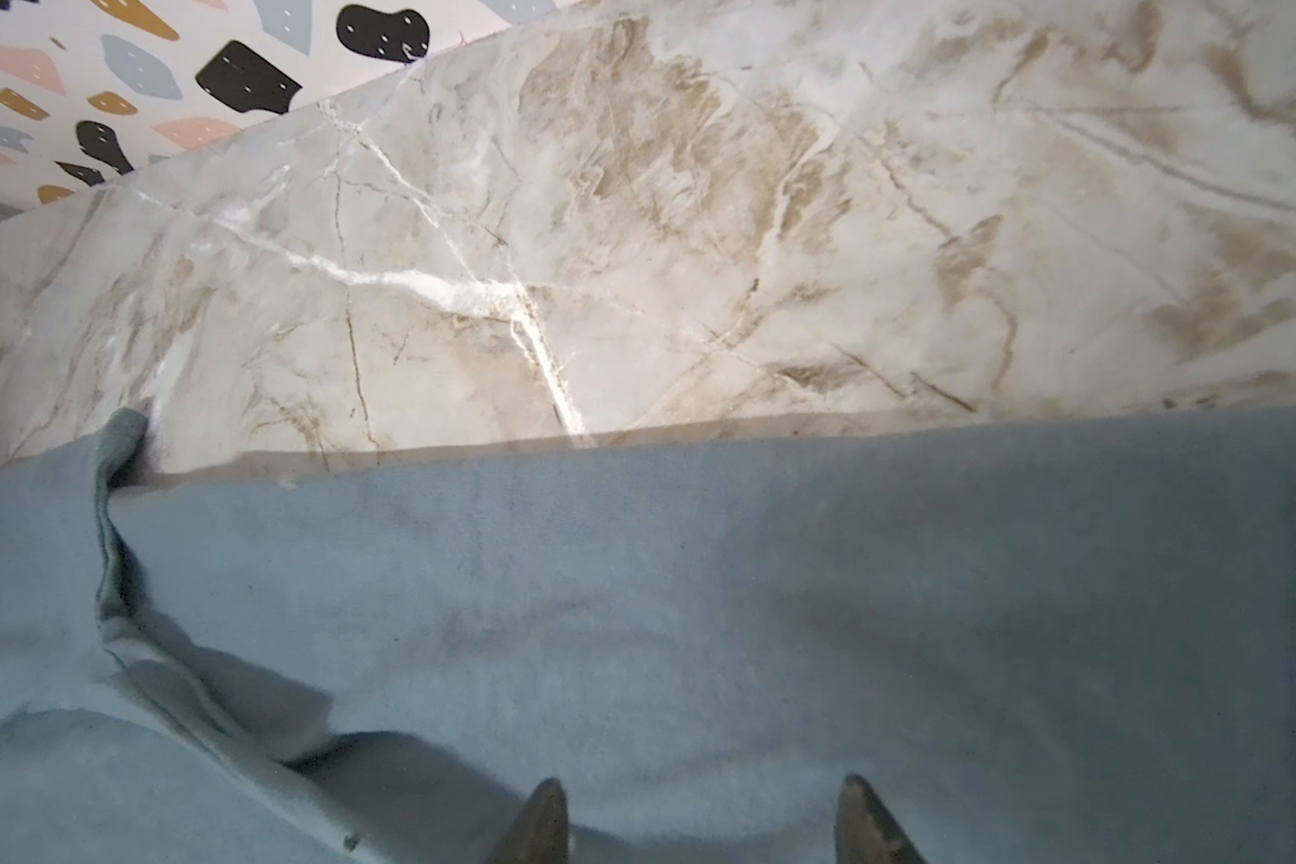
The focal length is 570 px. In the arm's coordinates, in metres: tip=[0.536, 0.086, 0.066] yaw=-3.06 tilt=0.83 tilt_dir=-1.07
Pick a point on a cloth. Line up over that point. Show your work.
Cloth: pixel (1126, 639)
Going straight down, the gripper lands at: (770, 763)
Offset right in the picture ≈ 0.073 m
Offset up in the picture ≈ 0.025 m
Picture right, in the arm's axes = (cos(yaw), sin(yaw)) = (cos(-3.06), sin(-3.06)) = (-0.997, -0.082)
Picture up, in the arm's axes = (-sin(yaw), cos(yaw)) = (0.082, -0.997)
Move = offset right × picture right + offset up × picture up = 0.073 × (-0.997, -0.082) + 0.025 × (0.082, -0.997) = (-0.071, -0.031) m
Target = tip + move = (0.536, 0.086) + (-0.071, -0.031) = (0.465, 0.055) m
Length of the move = √((-0.071)² + (-0.031)²) = 0.077 m
Lined up to begin with (within 0.02 m)? 0.077 ≥ 0.02, so no
